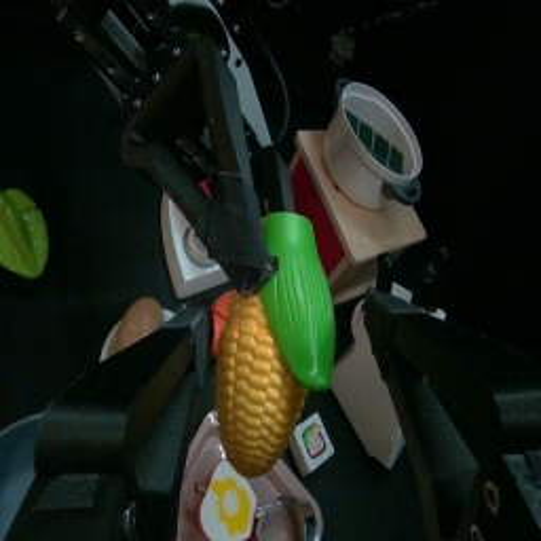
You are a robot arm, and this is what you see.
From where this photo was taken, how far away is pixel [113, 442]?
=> 7 cm.
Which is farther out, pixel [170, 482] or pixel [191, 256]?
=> Pixel [191, 256].
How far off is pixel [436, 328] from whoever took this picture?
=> 10 cm.
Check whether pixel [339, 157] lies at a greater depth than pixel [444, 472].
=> Yep.
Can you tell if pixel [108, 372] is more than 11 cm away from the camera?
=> Nope.
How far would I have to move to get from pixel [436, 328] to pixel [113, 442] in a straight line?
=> 9 cm.
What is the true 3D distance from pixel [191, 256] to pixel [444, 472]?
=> 29 cm.
